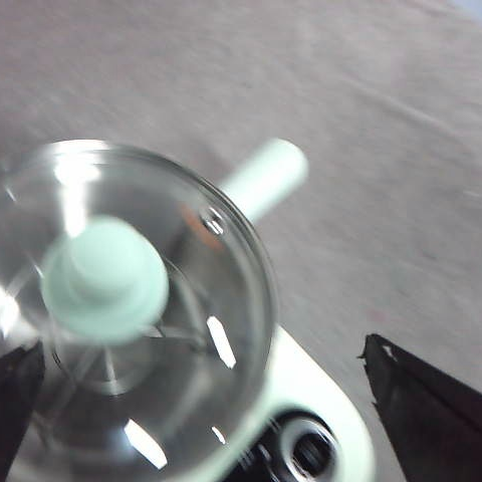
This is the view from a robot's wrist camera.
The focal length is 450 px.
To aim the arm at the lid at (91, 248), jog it 4 centimetres to the left and 1 centimetre up.
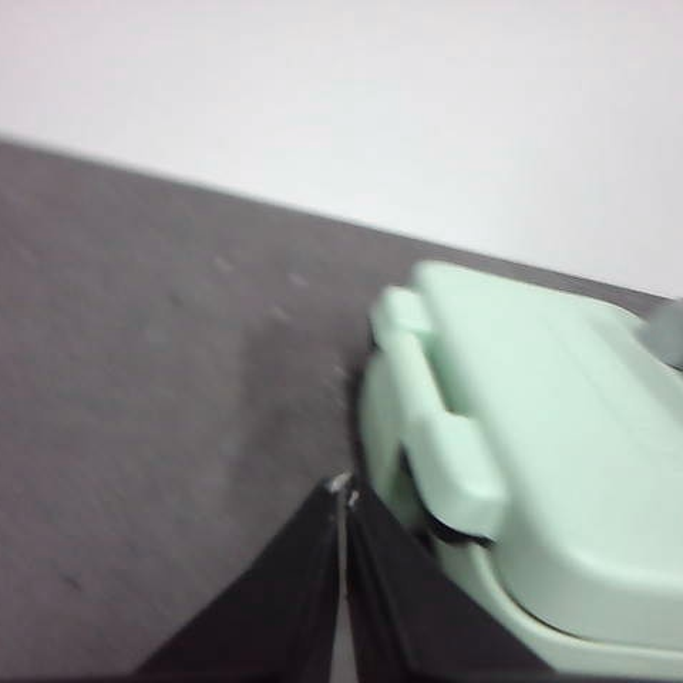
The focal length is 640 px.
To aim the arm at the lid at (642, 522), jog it 11 centimetres to the right and 7 centimetres down.
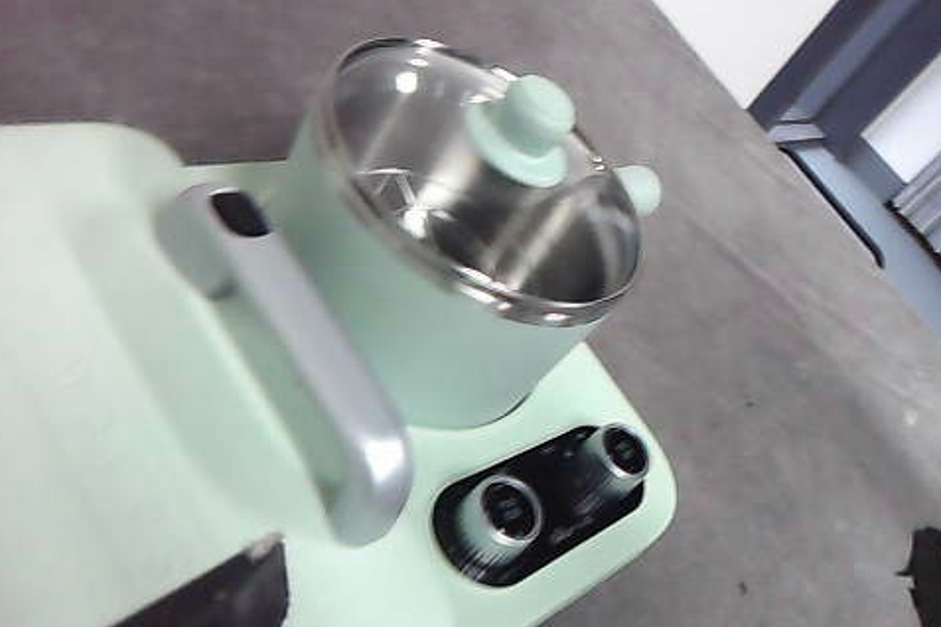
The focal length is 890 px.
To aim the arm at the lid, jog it 6 centimetres to the left and 1 centimetre up.
